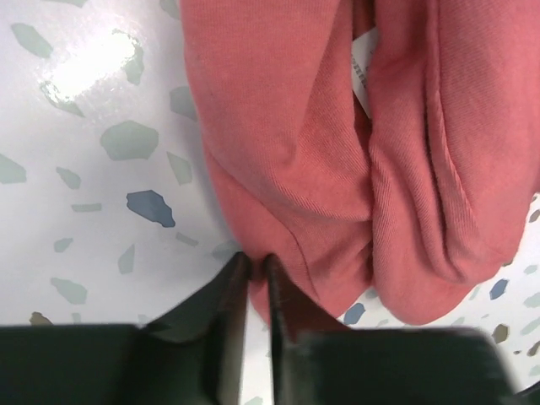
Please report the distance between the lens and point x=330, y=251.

Roughly 13.8 cm.

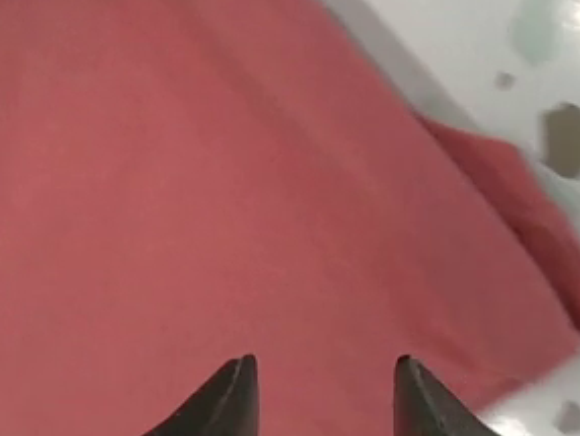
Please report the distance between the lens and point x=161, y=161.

Roughly 25.9 cm.

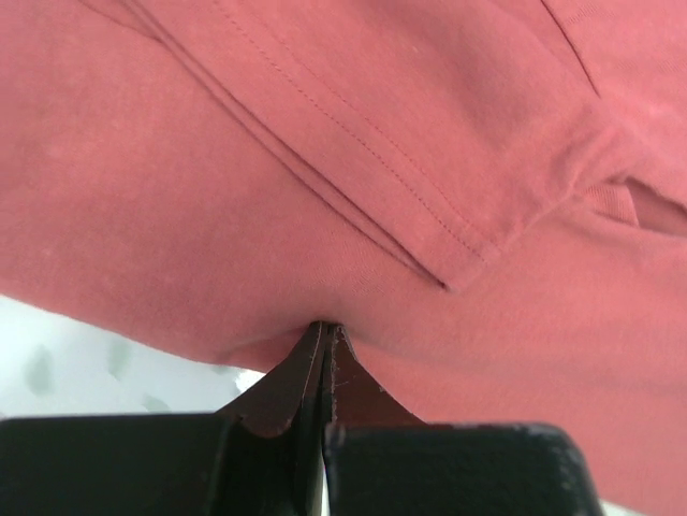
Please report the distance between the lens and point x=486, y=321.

Roughly 15.4 cm.

